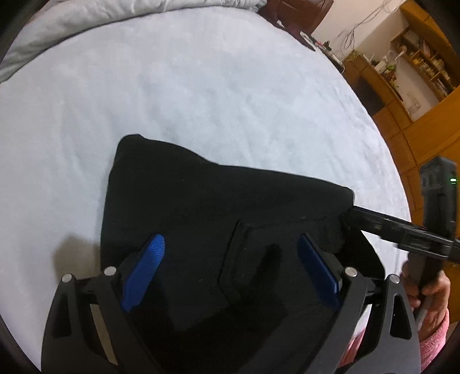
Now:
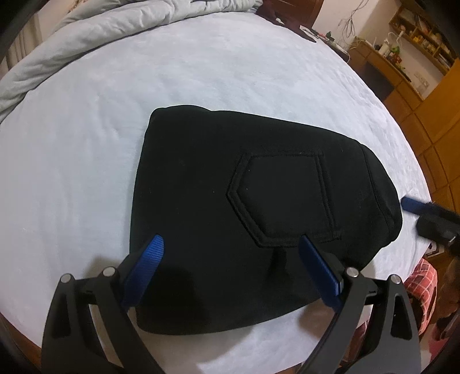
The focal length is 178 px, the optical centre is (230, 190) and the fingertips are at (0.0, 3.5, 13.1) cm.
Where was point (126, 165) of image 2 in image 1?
[89, 216]
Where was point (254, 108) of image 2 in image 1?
[249, 133]
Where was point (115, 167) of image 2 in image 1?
[75, 215]
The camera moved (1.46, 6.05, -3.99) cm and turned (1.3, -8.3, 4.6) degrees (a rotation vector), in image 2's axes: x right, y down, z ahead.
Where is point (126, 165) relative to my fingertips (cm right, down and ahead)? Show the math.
Same point in image 1: (89, 216)
Lens distortion: too large to triangulate
Depth by eye ≈ 17.4 cm
Right of the camera ≈ -11.7 cm
Down from the camera ≈ -2.8 cm
Offset = (right, down, depth) - fingertips = (-11.7, -2.8, 17.4) - (0.0, 3.5, 13.1) = (-11.7, -6.3, 4.3) cm
If I closed now, would that point be between the fingertips? no
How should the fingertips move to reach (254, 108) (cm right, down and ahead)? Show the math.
Same point in image 1: (249, 133)
Lens distortion: too large to triangulate
Depth by eye ≈ 27.6 cm
Right of the camera ≈ 4.2 cm
Down from the camera ≈ -13.8 cm
Offset = (right, down, depth) - fingertips = (4.2, -13.8, 27.6) - (0.0, 3.5, 13.1) = (4.2, -17.3, 14.5) cm
If I closed now, would that point be between the fingertips? no
